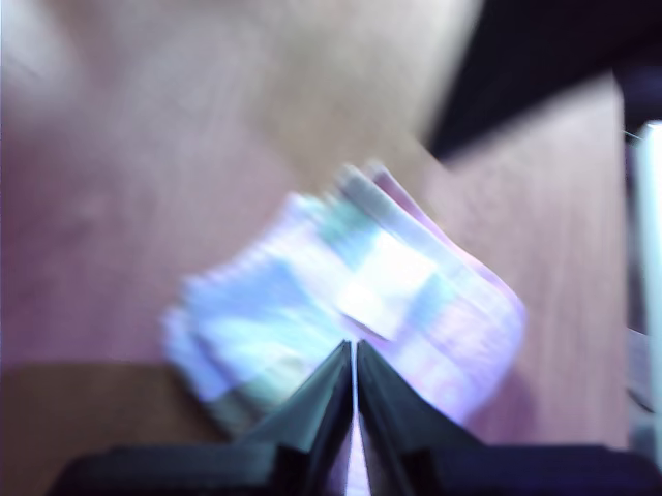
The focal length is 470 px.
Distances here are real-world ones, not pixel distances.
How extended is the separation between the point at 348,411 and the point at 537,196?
9.34 inches

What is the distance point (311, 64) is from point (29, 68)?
0.543ft

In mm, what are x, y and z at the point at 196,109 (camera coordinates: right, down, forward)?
(-82, -84, 273)

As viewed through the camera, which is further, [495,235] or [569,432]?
[495,235]

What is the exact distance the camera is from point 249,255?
0.746ft

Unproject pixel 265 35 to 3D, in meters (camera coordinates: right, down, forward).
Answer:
(-0.050, -0.149, 0.321)

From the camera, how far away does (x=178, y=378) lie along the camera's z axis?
0.635 ft

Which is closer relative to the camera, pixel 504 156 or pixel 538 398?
pixel 538 398

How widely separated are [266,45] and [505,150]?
17.5 cm

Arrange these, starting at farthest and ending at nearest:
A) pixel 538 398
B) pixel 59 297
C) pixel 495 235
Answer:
1. pixel 495 235
2. pixel 538 398
3. pixel 59 297

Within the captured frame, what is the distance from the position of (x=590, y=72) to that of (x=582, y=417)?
173mm

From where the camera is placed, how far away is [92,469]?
0.056 metres

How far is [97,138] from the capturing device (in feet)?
0.805

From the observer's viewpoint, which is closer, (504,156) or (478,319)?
(478,319)

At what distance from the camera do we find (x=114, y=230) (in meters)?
0.221

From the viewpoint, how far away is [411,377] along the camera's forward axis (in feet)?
0.695

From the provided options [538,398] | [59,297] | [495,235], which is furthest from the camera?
[495,235]

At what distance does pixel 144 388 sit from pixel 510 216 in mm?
220

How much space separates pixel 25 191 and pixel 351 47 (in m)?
0.227

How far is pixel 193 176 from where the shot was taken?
24.8 centimetres

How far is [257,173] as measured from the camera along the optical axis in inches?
10.20

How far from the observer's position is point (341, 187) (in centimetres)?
26.2

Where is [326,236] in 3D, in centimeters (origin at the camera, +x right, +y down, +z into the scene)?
(-0.6, -0.9, 24.0)
